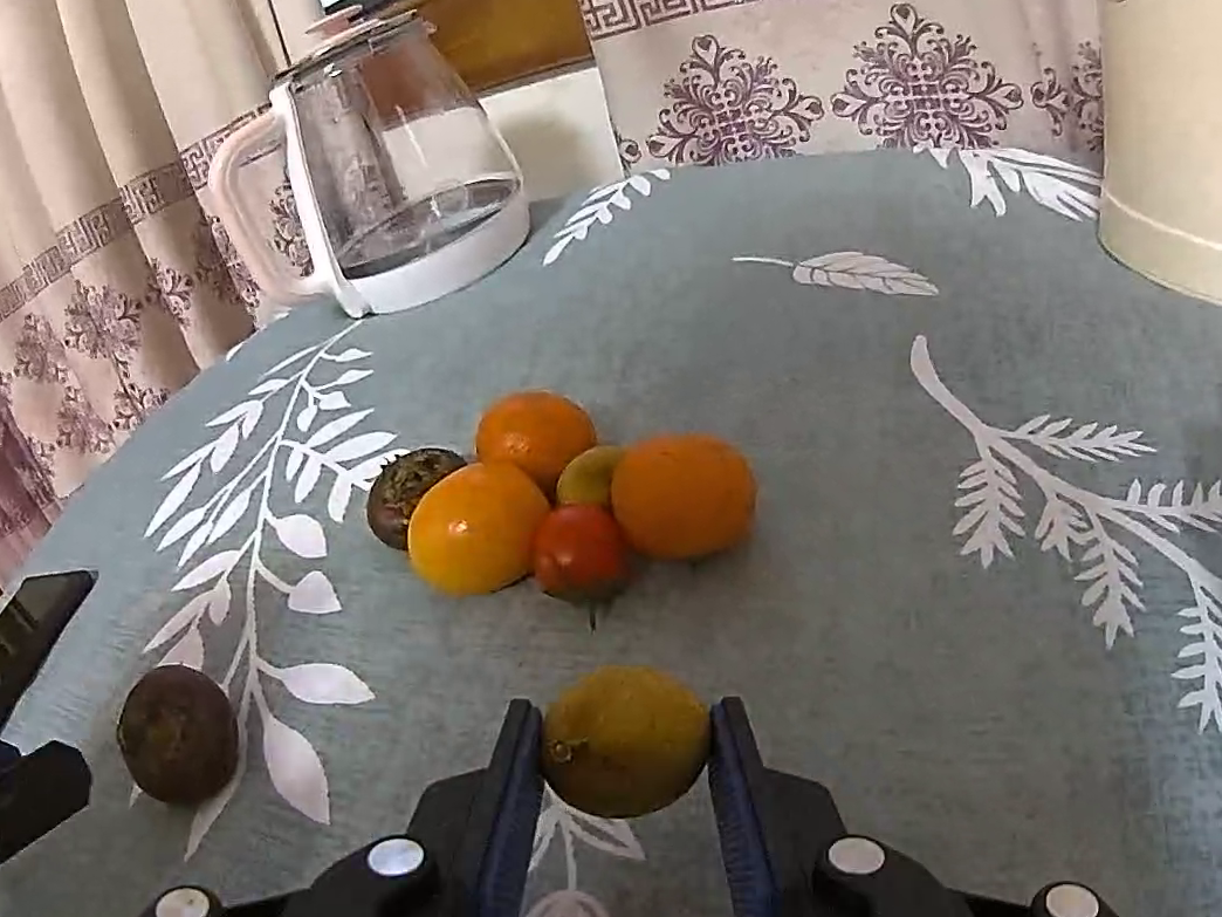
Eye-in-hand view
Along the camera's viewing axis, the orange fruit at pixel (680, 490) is 19.0 cm out.
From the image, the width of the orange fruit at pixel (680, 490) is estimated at 3.9 cm.
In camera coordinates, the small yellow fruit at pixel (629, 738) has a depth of 10.9 cm.
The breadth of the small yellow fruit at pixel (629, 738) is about 2.7 cm.
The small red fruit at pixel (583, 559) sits 19.5 cm from the camera.
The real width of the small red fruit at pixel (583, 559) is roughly 2.7 cm.
